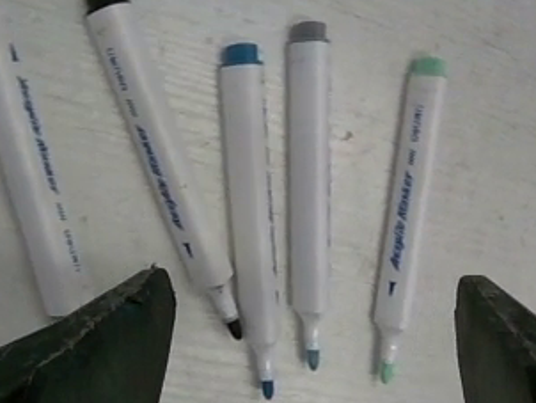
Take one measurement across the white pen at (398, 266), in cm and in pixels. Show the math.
Real size ≈ 11.2 cm
Edges: (382, 380), (430, 57)
Size in the image = √((430 − 382)² + (380 − 57)²) = 327 px
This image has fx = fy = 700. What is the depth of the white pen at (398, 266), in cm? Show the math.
Depth = focal length × real size ÷ size in the image = 700 × 11.2 ÷ 327 = 24.0 cm
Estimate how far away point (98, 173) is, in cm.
20.5
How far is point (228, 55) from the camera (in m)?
0.21
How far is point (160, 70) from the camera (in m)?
0.21
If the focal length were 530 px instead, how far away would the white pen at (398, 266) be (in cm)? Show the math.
Depth = focal length × real size ÷ size in the image = 530 × 11.2 ÷ 327 = 18.2 cm
